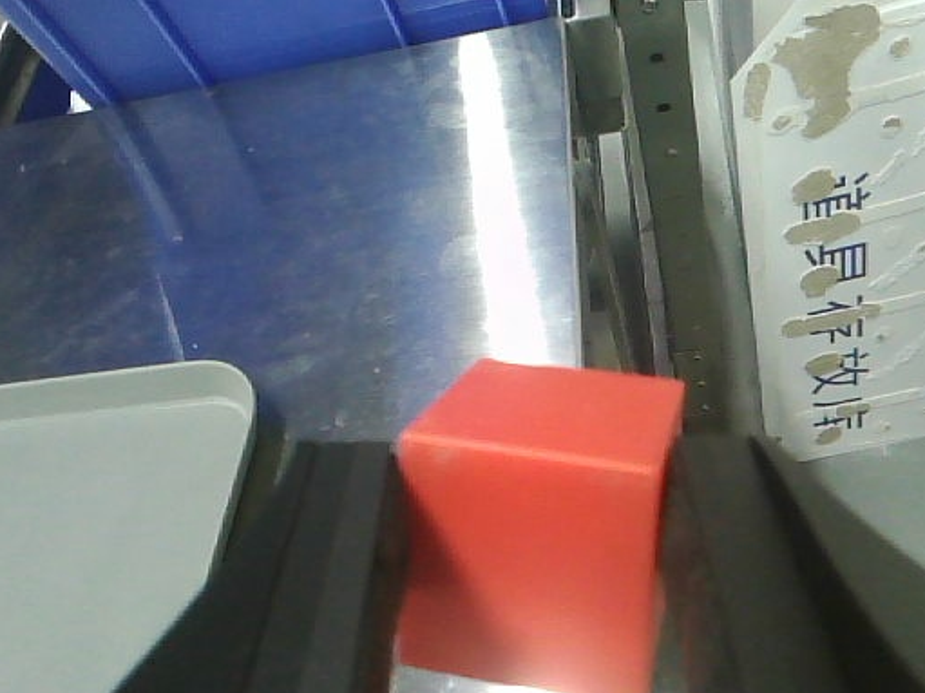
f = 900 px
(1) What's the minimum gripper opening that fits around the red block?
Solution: 32 mm
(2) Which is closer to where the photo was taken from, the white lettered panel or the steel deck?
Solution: the steel deck
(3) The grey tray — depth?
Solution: 365 mm
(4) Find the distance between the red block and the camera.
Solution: 112 mm
